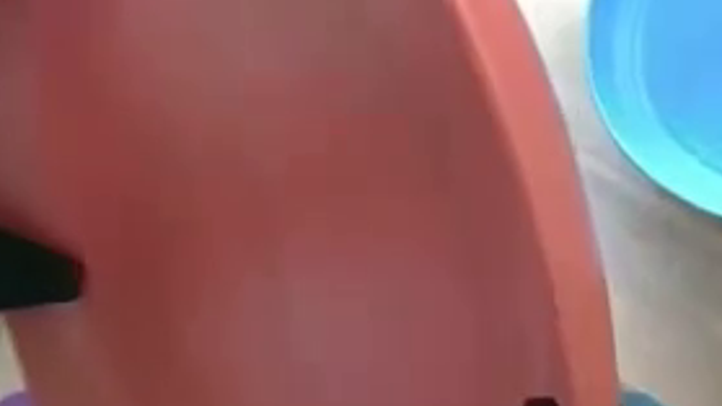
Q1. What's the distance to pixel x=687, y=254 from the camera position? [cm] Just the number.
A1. 36.4

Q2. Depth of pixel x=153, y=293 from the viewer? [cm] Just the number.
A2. 21.2

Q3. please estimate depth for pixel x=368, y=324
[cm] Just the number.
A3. 15.0

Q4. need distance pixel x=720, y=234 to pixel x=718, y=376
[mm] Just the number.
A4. 65

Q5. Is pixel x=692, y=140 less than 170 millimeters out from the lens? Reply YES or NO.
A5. NO

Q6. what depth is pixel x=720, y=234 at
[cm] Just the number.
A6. 35.9

